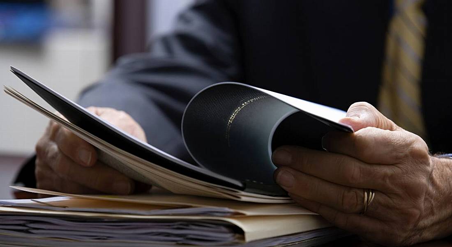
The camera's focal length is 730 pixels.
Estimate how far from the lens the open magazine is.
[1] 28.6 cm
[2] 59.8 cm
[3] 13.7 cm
2
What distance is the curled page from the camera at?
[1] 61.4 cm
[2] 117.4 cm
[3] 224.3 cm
1
